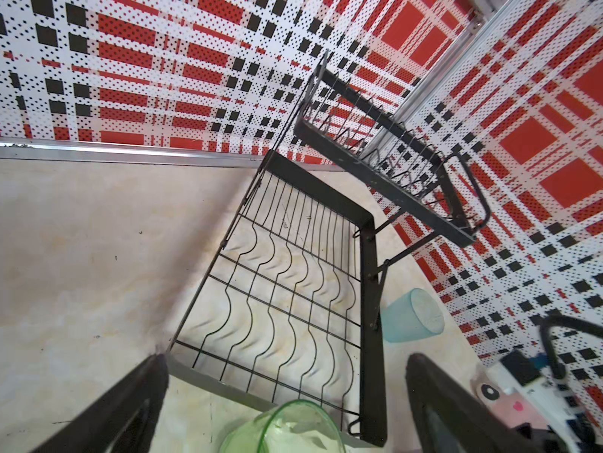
- When you look at this picture and think about how far things are from the camera, which would you say is nearer, the teal cup @ (410, 317) or the surface at (63, 432)? Use a full sentence.
- Of the teal cup @ (410, 317) and the surface at (63, 432), nearest the camera position is the surface at (63, 432).
- Which one is more distant from the lens: the surface at (57, 98) or the surface at (432, 70)? Use a full sentence.
- Of the surface at (57, 98) and the surface at (432, 70), the one farther from the camera is the surface at (432, 70).
- What depth does the camera see the surface at (318, 240) at? In mm, please. Use a full sentence.
- The camera depth at the surface at (318, 240) is 555 millimeters.
- When you look at this picture and think about how far things are from the camera, which would you say is nearer, the surface at (138, 56) or the surface at (285, 37)? Use a full sentence.
- Between the surface at (138, 56) and the surface at (285, 37), the lens is nearest to the surface at (138, 56).
- How far off is the teal cup @ (410, 317) from the surface at (285, 37)? In mm, please. Use a full sentence.
- Taking depth into account, the surface at (285, 37) and the teal cup @ (410, 317) are 500 millimeters apart.
- please estimate depth for the surface at (232, 266)
In mm, please. Use a full sentence.
- The camera depth at the surface at (232, 266) is 412 millimeters.
- Now find how far the surface at (318, 240) is from the surface at (63, 432). In mm, please. Use a full sentence.
- The Euclidean distance from the surface at (63, 432) to the surface at (318, 240) measures 507 millimeters.
